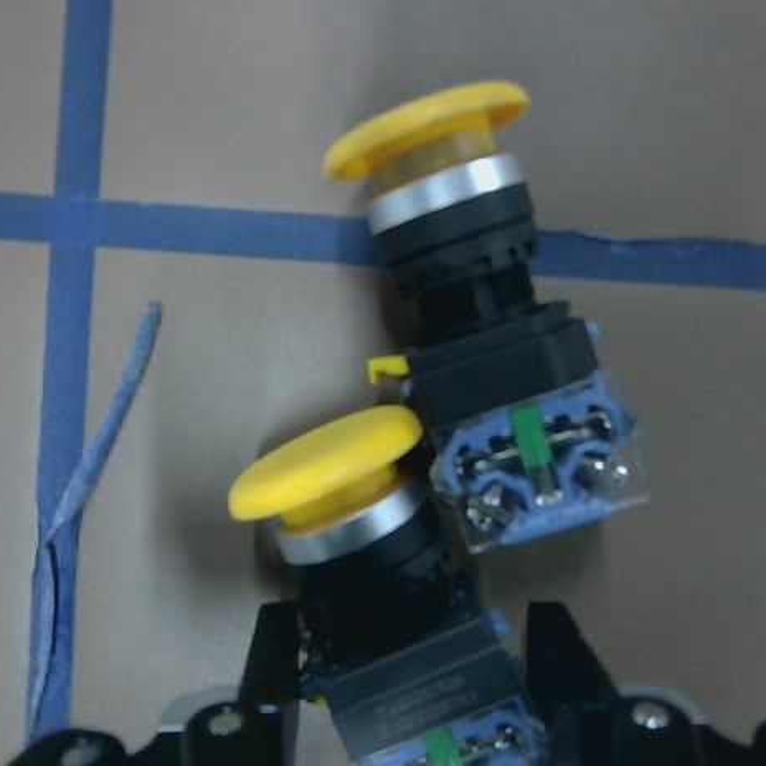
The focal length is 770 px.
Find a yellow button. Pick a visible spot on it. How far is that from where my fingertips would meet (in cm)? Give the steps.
Where the fingertips would meet: pixel (410, 647), depth ≈ 16.0 cm
Yellow button: pixel (330, 472), depth ≈ 13.0 cm
Ahead = object depth - fingertip depth = 13.0 - 16.0 = -3.0 cm
Right of the fingertips ≈ -1.6 cm
Down from the fingertips ≈ -4.0 cm
Distance = √(ahead² + right² + down²) = √((-3.0)² + (-1.6)² + (-4.0)²) = 5.2 cm
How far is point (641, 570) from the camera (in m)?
0.161
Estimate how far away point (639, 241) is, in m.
0.158
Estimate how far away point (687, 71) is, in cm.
15.7
